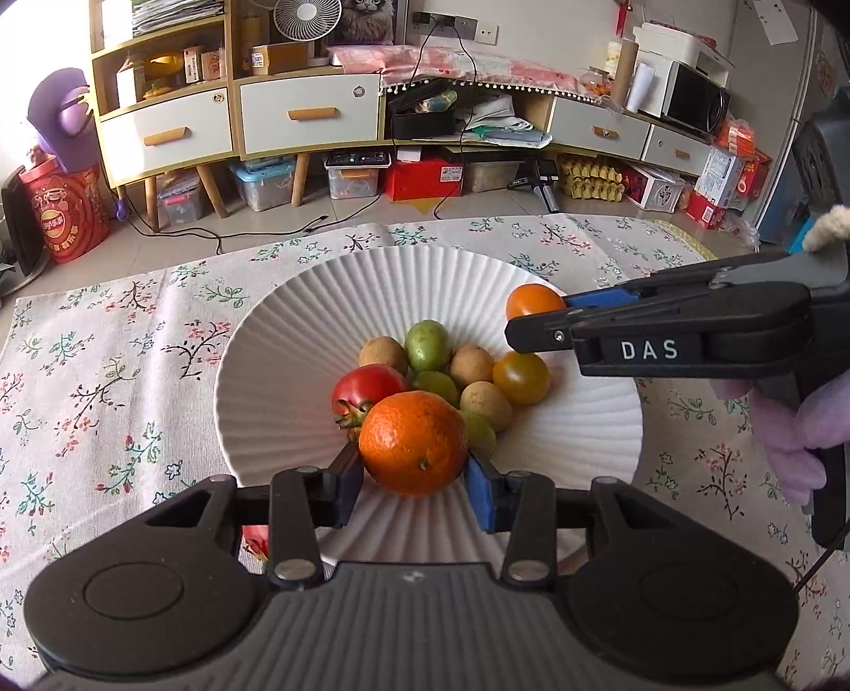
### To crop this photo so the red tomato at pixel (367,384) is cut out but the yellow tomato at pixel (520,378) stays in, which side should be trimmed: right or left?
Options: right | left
left

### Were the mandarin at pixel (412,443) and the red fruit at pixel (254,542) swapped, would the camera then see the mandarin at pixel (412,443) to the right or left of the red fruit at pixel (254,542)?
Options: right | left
left

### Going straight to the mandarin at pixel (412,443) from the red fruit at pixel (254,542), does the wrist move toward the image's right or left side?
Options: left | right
right

